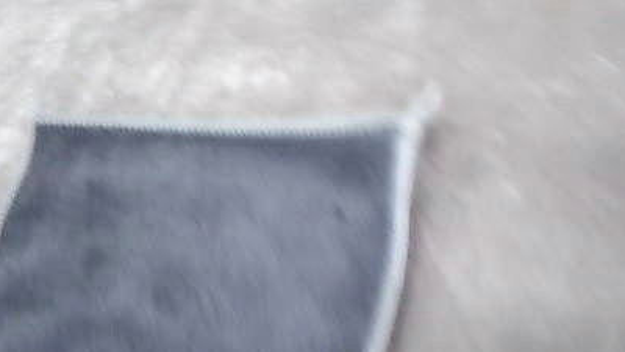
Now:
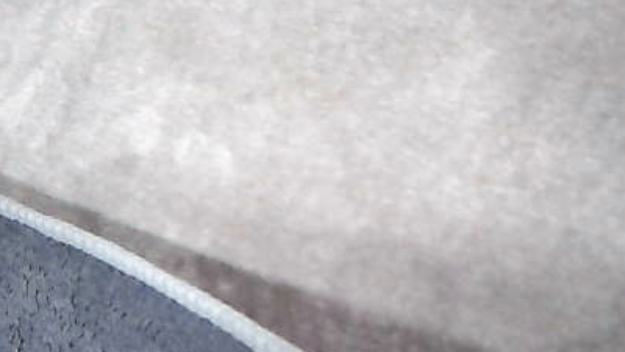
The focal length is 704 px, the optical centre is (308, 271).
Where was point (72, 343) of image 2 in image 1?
[203, 184]
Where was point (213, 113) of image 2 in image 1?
[275, 59]
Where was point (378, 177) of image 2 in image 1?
[368, 66]
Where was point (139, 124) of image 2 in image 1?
[232, 74]
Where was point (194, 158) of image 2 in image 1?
[266, 84]
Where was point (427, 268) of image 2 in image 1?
[395, 98]
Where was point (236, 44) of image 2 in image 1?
[286, 25]
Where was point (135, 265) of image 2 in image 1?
[239, 131]
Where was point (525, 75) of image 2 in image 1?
[434, 10]
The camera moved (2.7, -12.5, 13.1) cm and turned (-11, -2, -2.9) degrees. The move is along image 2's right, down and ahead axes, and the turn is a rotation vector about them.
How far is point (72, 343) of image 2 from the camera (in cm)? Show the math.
Match in image 1: (203, 184)
Lens distortion: small
Without the rotation = (203, 184) rotated by (11, 2, 2.9) degrees = (232, 38)
Disparity in y = 38 - 343 = -305 px
Pixels from centre = 38 - 271 = -233 px
Depth = (focal length * move down - pixels from centre * move ahead) / disparity = (704 * (-12.5) - (-233) * 13.1) / (-305) = (-8800 - (-3052.3)) / (-305) = -5747.7 / (-305) = 18.8 cm
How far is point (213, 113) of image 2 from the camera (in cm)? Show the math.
Match in image 1: (275, 59)
Lens distortion: small
Without the rotation = (275, 59) rotated by (11, 2, 2.9) degrees = (313, -100)
Disparity in y = -100 - 113 = -213 px
Pixels from centre = -100 - 271 = -371 px
Depth = (focal length * move down - pixels from centre * move ahead) / disparity = (704 * (-12.5) - (-371) * 13.1) / (-213) = (-8800 - (-4860.1)) / (-213) = -3939.9 / (-213) = 18.5 cm
